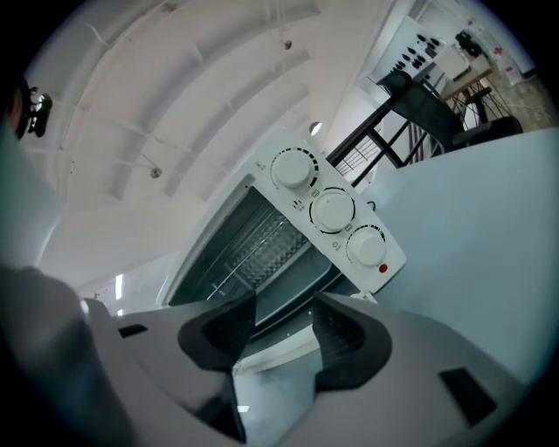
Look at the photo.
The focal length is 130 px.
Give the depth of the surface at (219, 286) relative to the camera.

Depth: 375 mm.

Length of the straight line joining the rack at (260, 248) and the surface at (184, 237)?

Around 3285 mm, point to point.

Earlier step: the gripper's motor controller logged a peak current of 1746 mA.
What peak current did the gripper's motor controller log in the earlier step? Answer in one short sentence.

The motor controller logged a peak current of 1746 mA.

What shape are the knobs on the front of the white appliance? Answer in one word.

Round

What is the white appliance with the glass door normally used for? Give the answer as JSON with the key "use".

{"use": "toasting, baking or heating food"}

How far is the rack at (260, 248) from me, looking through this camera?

Maybe 433 mm.

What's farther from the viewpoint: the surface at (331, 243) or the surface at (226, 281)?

That's the surface at (226, 281).

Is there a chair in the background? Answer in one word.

Yes

